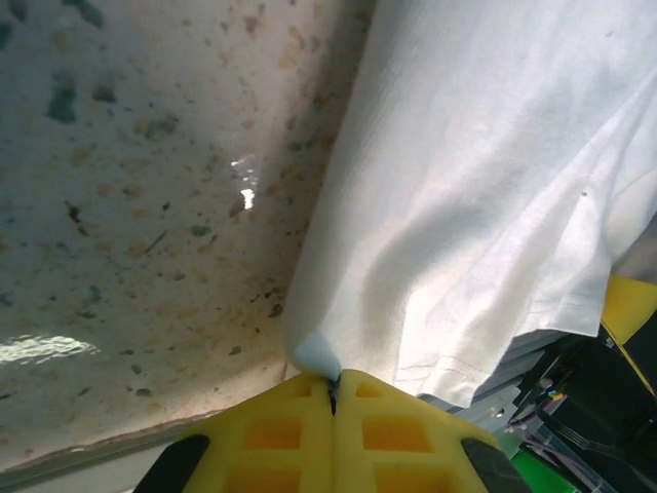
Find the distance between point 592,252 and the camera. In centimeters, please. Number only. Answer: 17.1
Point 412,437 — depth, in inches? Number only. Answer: 2.7
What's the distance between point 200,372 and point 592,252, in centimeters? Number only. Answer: 16.7
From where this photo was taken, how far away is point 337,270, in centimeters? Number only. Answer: 8.2
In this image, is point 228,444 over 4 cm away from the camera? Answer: yep
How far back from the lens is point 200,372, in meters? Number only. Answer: 0.086
